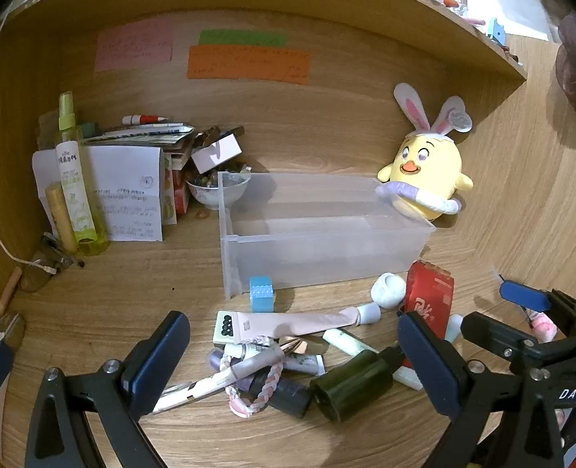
Operator: Of the point at <470, 323> and the point at <202, 209>, which has the smaller depth? Use a full sentence.
Robot: In the depth comparison of the point at <470, 323> and the point at <202, 209>, the closer one is the point at <470, 323>.
Operator: Of the point at <462, 222> and the point at <345, 448>, which has the smaller depth? Use a full sentence.
Robot: In the depth comparison of the point at <462, 222> and the point at <345, 448>, the closer one is the point at <345, 448>.
Operator: Of the point at <199, 59> and the point at <466, 335>, which has the smaller depth? Use a full sentence.
Robot: In the depth comparison of the point at <199, 59> and the point at <466, 335>, the closer one is the point at <466, 335>.
Operator: i need the depth for the point at <287, 397>
(in mm) Use a full sentence.
Robot: Looking through the camera, the point at <287, 397> is about 145 mm away.
Operator: Not the pixel distance, the real one: how far is the point at <199, 59> from the point at <462, 222> (mm)? Use a full sentence.
Robot: The real-world distance between the point at <199, 59> and the point at <462, 222> is approximately 585 mm.
